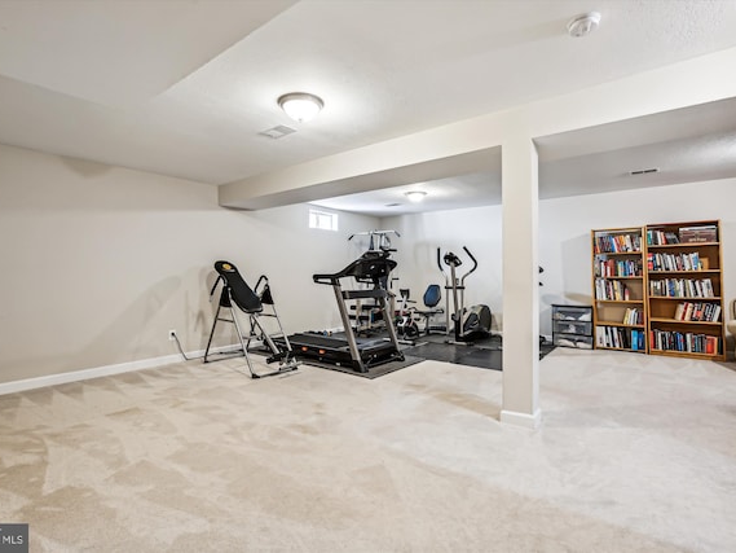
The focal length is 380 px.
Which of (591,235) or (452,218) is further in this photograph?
(452,218)

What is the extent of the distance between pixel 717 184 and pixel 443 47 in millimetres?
5386

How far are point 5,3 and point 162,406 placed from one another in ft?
9.49

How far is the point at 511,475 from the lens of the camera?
2139mm

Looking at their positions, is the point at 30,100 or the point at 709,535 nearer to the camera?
the point at 709,535

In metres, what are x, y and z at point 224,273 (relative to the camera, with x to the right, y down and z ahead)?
(-1.86, -0.03, 4.77)

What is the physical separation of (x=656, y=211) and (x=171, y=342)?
718cm

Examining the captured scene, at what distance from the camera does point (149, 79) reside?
76.6 inches

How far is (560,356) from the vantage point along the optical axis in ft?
17.2

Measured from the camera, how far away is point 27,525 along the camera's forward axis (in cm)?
164

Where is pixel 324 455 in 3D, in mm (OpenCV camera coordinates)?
(-281, 1122, 2348)

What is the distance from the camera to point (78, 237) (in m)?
4.09

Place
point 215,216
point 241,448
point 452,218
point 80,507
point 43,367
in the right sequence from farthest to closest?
1. point 452,218
2. point 215,216
3. point 43,367
4. point 241,448
5. point 80,507

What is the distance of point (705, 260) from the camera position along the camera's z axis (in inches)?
208

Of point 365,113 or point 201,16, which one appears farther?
point 365,113

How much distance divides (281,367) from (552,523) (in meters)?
3.28

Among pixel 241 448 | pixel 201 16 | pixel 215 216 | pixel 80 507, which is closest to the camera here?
pixel 201 16

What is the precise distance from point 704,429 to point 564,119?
2455 millimetres

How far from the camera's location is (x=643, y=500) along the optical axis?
6.31ft

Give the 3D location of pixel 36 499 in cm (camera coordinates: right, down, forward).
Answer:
(-168, 113, 183)

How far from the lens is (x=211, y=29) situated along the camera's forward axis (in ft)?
5.13

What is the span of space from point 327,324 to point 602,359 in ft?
14.5

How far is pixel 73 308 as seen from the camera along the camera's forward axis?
4.04 m
